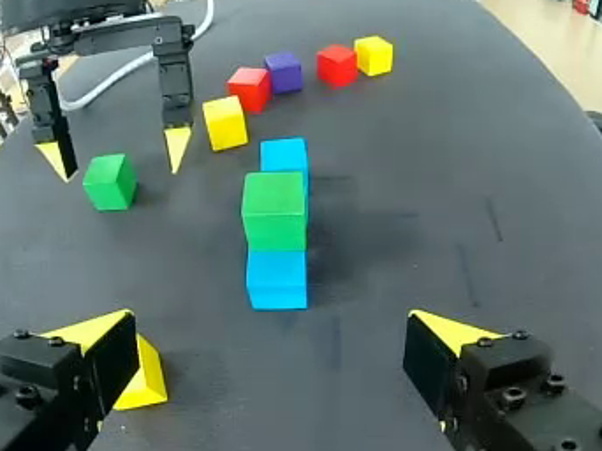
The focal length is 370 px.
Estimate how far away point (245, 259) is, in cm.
22.7
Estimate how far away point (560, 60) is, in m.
1.97
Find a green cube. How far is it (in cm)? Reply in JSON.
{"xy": [275, 208], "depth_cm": 17.6}
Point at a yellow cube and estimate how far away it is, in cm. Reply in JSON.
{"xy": [224, 115], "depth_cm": 28.8}
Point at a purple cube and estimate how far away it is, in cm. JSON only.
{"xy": [282, 66], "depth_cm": 33.9}
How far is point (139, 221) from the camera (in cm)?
25.6
